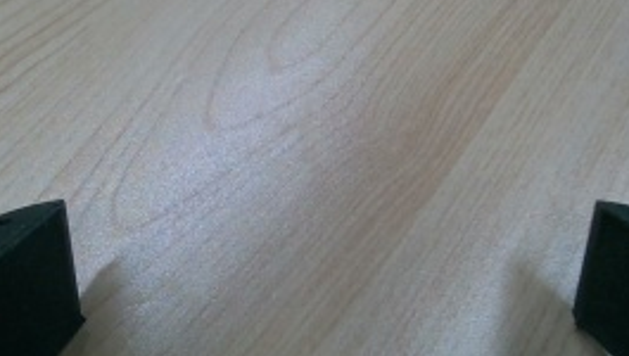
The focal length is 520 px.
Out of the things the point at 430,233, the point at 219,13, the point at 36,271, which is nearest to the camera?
the point at 36,271

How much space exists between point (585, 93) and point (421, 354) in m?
0.073

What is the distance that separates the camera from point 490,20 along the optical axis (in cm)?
13.2

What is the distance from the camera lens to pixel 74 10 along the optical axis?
0.126m

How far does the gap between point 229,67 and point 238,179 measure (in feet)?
0.098

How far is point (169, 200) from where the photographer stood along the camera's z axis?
0.104 meters

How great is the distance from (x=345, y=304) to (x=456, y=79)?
0.197ft

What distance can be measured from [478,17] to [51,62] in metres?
0.105

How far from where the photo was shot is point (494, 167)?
0.112 m

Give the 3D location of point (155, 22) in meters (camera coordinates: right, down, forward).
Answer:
(-0.040, -0.039, 0.126)

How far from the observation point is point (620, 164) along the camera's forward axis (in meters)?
0.115

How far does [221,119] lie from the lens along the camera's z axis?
114 mm

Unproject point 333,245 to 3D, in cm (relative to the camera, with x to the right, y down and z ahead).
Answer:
(0.3, 1.3, 10.1)

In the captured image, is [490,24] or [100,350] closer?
[100,350]

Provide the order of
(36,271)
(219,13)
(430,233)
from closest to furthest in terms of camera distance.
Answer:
(36,271) < (430,233) < (219,13)

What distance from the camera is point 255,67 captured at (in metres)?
0.121

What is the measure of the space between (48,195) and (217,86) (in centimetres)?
4.4

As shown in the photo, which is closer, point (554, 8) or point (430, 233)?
point (430, 233)

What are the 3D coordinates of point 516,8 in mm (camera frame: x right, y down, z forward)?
(50, -43, 135)

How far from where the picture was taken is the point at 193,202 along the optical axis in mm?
104

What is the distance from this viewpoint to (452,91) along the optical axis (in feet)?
0.398

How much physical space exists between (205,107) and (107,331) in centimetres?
5.2

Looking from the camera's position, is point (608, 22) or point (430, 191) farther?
point (608, 22)
